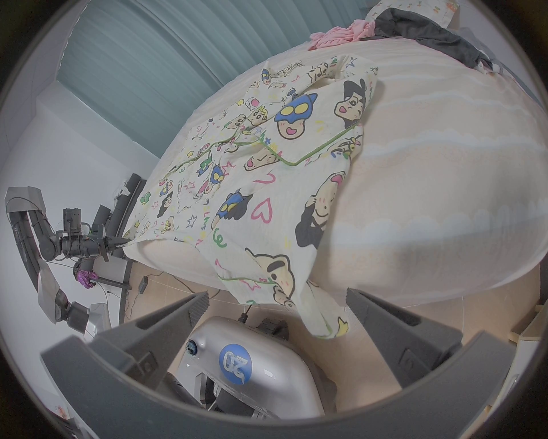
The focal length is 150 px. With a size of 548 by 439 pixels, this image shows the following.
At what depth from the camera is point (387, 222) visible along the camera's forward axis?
0.084 meters

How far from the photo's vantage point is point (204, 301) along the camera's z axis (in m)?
0.084

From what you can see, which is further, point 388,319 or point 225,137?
point 225,137

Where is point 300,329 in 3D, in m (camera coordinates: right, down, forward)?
(0.094, 0.380, 0.436)

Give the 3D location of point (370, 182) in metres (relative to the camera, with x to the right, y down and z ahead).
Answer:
(0.074, -0.029, 0.099)

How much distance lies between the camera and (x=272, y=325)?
1.273 feet

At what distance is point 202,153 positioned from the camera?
294mm

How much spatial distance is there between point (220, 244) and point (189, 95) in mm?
1911

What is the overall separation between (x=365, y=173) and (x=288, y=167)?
2.74 inches

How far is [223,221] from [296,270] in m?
0.093

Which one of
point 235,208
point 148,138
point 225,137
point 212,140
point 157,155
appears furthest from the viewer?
point 157,155

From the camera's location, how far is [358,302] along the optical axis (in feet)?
0.244

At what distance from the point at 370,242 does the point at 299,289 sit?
56 millimetres

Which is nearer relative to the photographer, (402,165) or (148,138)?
(402,165)

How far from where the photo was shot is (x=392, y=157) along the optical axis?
9.4 centimetres

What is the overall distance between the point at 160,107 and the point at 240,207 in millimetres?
2156

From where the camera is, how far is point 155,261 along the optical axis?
1.009 ft

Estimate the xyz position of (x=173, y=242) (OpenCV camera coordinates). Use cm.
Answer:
(-16.9, 3.9, 21.9)

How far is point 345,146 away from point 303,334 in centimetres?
55.3

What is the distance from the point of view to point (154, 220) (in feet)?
0.945

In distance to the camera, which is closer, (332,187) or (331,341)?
(332,187)

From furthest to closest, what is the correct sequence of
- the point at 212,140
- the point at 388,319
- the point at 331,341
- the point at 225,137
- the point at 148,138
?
the point at 148,138, the point at 331,341, the point at 212,140, the point at 225,137, the point at 388,319

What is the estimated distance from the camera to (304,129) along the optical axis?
136mm
